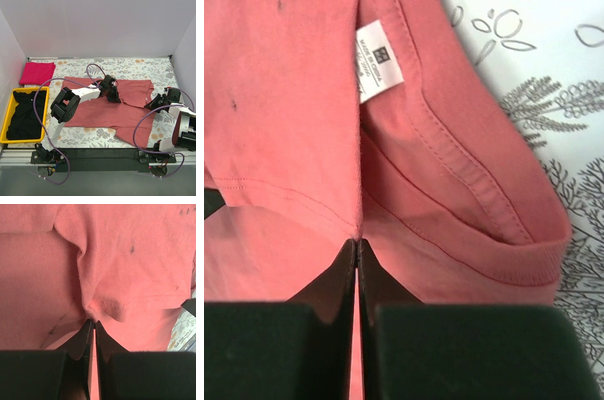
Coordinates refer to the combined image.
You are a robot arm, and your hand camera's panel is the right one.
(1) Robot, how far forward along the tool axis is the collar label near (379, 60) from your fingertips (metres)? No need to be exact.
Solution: Roughly 0.04m
